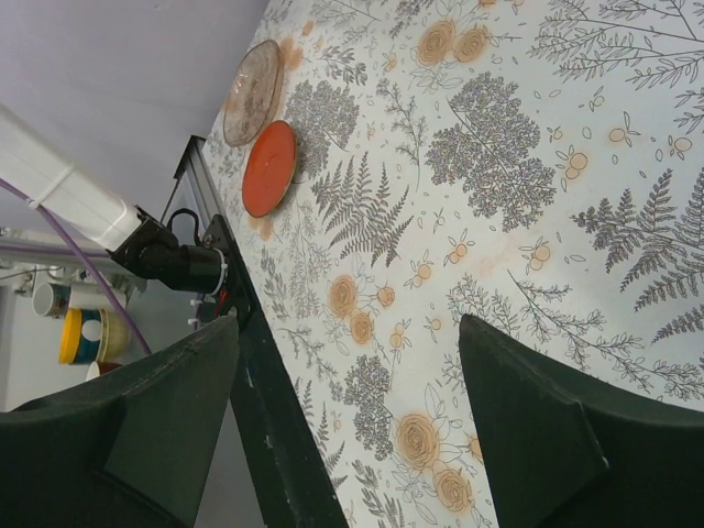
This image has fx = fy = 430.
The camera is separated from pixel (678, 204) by 8.7 inches.
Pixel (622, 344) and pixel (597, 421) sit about 7.9 inches from each other.
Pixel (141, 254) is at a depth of 19.7 inches.
